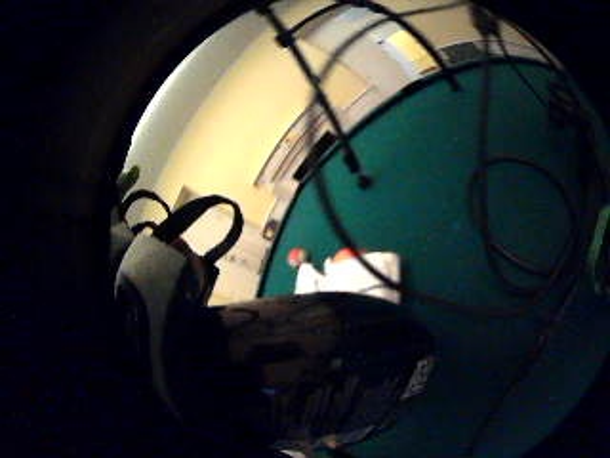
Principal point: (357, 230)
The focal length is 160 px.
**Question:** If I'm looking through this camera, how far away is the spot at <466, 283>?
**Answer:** Around 122 mm

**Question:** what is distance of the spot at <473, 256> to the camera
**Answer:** Around 128 mm

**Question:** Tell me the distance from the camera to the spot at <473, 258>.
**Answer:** Around 127 mm

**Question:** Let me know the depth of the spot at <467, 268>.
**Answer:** Around 128 mm

